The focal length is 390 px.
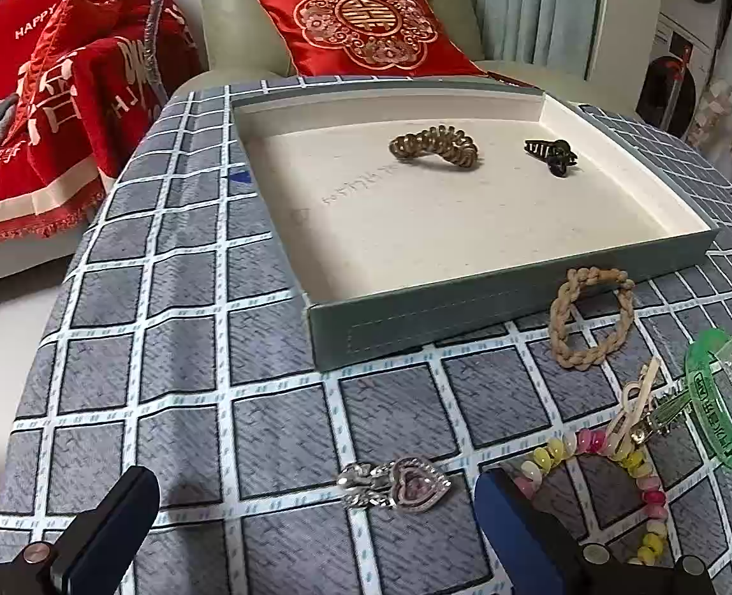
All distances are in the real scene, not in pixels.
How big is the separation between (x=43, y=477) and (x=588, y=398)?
0.709 feet

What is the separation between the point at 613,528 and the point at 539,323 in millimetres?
91

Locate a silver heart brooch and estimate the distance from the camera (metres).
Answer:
(398,484), 0.111 metres

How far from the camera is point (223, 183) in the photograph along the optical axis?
0.750 feet

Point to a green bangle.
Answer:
(726, 407)

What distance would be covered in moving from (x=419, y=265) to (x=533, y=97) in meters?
0.27

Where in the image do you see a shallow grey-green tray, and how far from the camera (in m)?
(439, 318), 0.137 m

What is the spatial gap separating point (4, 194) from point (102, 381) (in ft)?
2.84

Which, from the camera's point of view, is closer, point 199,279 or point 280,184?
point 199,279

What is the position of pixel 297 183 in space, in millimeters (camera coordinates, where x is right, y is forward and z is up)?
(-38, 218, 66)

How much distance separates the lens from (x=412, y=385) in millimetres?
137

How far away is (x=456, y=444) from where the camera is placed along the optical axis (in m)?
0.12

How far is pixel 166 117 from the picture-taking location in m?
0.32

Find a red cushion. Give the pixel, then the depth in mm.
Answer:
[363,25], 701 mm

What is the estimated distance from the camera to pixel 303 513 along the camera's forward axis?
105 mm

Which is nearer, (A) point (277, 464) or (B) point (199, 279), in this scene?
(A) point (277, 464)

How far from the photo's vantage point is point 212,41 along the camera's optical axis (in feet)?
2.65

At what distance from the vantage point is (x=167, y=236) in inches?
7.48

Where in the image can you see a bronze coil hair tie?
(436, 147)

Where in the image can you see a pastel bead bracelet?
(605, 484)

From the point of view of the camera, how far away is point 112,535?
6.5 cm

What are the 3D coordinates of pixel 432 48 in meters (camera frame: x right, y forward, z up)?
(0.162, 0.742, 0.556)

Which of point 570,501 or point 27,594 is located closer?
point 27,594
